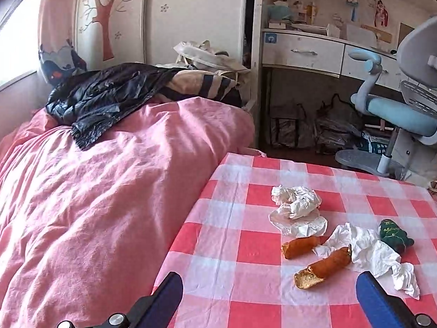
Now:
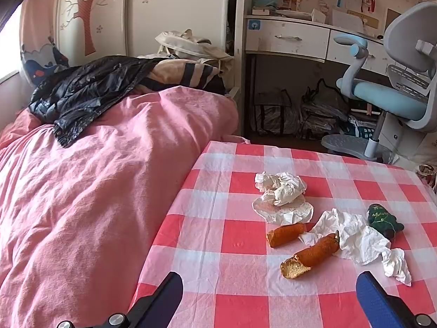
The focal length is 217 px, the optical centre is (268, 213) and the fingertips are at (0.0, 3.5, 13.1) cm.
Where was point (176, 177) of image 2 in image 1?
[194, 186]
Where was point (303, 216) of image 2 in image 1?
[317, 229]
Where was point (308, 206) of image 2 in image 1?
[322, 219]
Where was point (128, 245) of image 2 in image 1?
[145, 249]
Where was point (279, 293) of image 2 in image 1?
[292, 303]
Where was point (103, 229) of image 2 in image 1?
[120, 232]
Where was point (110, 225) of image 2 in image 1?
[127, 228]
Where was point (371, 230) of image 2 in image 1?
[382, 244]
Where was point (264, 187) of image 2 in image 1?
[280, 200]
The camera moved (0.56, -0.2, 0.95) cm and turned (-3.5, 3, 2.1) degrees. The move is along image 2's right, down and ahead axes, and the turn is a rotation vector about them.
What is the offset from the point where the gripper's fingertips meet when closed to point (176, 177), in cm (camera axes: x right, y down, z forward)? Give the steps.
Same point in image 1: (194, 186)
Lens distortion: small
Corrected for the turn = (194, 186) rotated by (3.5, -3, -2.1) degrees = (179, 175)
Disparity in x = 179 - 176 = 3 px, too small to triangulate
Depth by eye ~ 33.1 cm
Right of the camera ~ -15.1 cm
Down from the camera ~ -5.9 cm
Offset = (right, down, depth) - fingertips = (-15.1, -5.9, 33.1) - (0.0, 3.5, 13.1) = (-15.1, -9.4, 20.0) cm
If I closed now, would that point be between the fingertips? no
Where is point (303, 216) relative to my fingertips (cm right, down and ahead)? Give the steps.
Same point in image 1: (317, 229)
Lens distortion: small
Corrected for the turn = (317, 229) rotated by (3.5, -3, -2.1) degrees = (305, 214)
Disparity in x = 305 - 303 = 2 px, too small to triangulate
Depth by eye ~ 29.2 cm
Right of the camera = (x - centre x) * depth / focal length = (303 - 268) * 29.2 / 217 = 4.7 cm
Down from the camera = (y - centre y) * depth / focal length = (216 - 213) * 29.2 / 217 = 0.4 cm
Offset = (right, down, depth) - fingertips = (4.7, 0.4, 29.2) - (0.0, 3.5, 13.1) = (4.7, -3.1, 16.1) cm
If I closed now, would that point be between the fingertips? no
